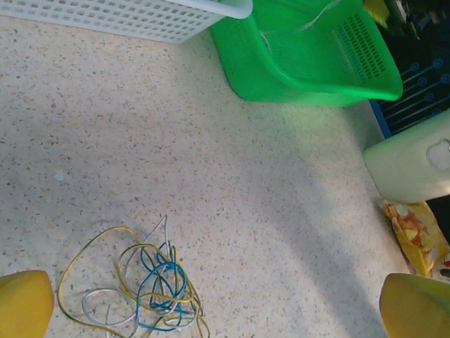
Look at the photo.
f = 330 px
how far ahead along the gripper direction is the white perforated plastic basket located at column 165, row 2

approx. 29.6 centimeters

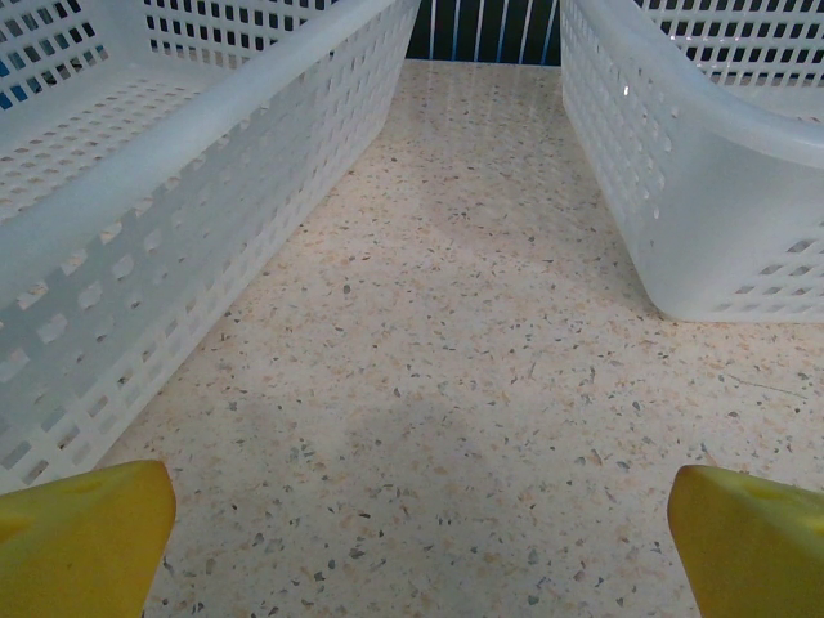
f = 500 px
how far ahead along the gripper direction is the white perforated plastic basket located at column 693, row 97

approx. 7.0 centimeters

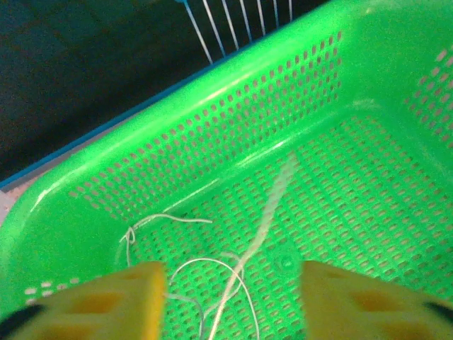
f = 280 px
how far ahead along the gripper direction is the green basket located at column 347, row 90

approx. 18.9 centimeters

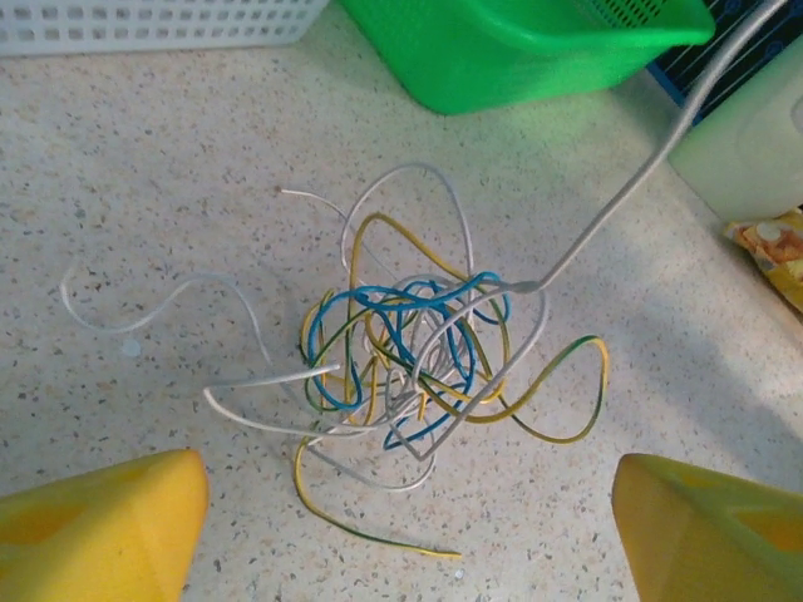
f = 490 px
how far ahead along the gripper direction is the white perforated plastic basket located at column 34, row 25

approx. 19.0 centimeters

